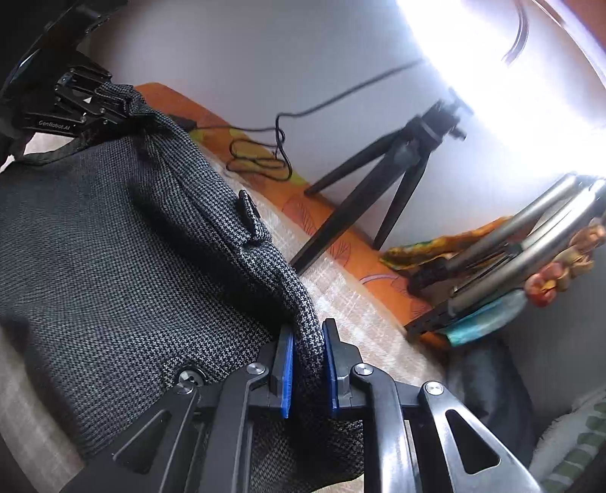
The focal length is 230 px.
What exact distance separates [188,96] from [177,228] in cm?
35.0

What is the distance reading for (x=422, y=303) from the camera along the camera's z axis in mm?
287

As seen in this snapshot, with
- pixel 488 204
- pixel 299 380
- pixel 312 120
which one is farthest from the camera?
pixel 312 120

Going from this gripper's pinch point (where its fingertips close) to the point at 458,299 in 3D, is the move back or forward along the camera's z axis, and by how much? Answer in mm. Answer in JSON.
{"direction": "forward", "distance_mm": 72}

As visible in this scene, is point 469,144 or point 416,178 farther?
point 416,178

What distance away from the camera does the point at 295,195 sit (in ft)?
0.928

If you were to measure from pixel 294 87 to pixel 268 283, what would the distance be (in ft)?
0.789

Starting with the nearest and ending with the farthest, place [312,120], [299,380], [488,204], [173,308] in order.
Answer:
[299,380]
[173,308]
[488,204]
[312,120]

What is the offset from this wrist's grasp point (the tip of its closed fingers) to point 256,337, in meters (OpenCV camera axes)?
(-0.029, 0.008, 0.006)

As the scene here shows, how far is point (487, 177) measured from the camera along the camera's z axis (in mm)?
168

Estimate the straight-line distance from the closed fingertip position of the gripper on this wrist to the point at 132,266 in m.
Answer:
0.124

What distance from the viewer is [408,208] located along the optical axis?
0.248m

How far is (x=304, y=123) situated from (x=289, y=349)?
0.256 m

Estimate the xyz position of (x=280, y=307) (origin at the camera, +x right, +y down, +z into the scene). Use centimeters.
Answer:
(-1.1, 2.2, 11.8)

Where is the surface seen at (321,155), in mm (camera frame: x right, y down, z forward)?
(24, -133, 264)

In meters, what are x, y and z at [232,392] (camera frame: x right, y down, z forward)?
(-0.023, 0.042, 0.066)

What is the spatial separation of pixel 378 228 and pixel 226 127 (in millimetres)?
265

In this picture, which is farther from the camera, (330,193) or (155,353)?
(330,193)

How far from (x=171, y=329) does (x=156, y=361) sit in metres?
0.022

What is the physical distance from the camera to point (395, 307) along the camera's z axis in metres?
0.262

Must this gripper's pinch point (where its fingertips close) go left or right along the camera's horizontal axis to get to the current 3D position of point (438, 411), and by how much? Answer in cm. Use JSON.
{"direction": "right", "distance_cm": 4.0}

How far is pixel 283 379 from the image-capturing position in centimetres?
7.6

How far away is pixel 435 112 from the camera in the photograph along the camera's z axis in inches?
5.08

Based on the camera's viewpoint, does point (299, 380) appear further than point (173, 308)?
No

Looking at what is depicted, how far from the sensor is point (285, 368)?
0.082 metres

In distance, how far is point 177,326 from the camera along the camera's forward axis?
0.408 feet
